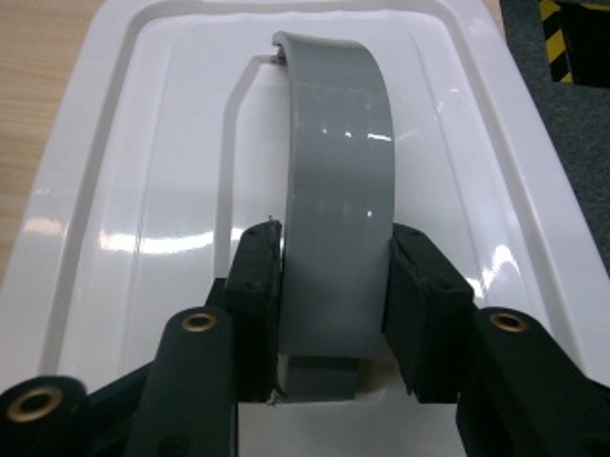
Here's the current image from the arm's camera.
**Question:** Is pixel (199, 357) out past 0.026 m from the camera?
Options: No | Yes
**Answer:** Yes

**Question:** Is pixel (481, 318) out past 0.2 m from the camera?
Options: No | Yes
**Answer:** No

**Question:** Is pixel (487, 23) out past 0.1 m from the camera?
Options: Yes | No
**Answer:** Yes

**Question:** Is pixel (363, 377) out past 0.2 m from the camera?
Options: No | Yes
**Answer:** No

**Question:** Is pixel (151, 311) out past 0.2 m from the camera?
Options: No | Yes
**Answer:** No

**Question:** Is pixel (124, 23) out past 0.08 m from the camera?
Options: No | Yes
**Answer:** Yes

